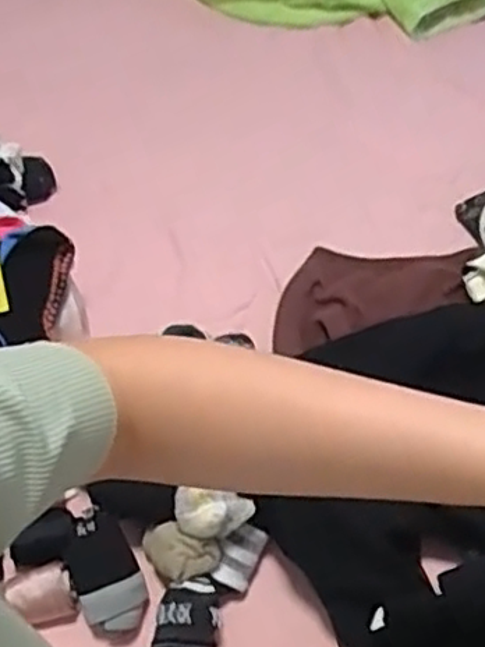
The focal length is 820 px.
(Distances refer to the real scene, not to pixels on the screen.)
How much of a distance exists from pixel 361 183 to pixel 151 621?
0.762m

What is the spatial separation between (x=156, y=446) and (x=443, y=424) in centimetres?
12.3

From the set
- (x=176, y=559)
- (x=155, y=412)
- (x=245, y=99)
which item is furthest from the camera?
(x=245, y=99)

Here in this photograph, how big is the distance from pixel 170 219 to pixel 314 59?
16.46 inches

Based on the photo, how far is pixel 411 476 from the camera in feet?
1.134

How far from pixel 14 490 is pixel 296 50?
4.421 ft

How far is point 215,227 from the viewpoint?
1.320 meters

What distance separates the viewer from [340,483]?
0.364 meters

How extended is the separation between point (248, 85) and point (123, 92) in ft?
0.752

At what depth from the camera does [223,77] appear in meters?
1.525

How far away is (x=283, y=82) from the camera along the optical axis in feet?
4.855

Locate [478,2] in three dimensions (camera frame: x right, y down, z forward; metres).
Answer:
(0.408, -0.551, 1.496)

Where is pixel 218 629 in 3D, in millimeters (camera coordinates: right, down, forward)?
(-25, 309, 801)

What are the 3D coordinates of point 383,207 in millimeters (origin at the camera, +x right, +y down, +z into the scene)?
(214, -173, 1279)

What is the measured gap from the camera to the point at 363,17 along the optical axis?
1.553 meters

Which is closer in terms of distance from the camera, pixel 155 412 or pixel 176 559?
pixel 155 412

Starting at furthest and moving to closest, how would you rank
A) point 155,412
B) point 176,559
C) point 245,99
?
point 245,99, point 176,559, point 155,412

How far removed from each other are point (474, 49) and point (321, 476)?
1.216 metres

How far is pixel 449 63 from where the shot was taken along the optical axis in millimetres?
1397

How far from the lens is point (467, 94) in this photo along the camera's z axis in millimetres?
1323

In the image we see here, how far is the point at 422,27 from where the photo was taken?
148.9cm

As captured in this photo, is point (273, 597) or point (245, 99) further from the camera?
point (245, 99)

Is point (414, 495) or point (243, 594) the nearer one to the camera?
point (414, 495)
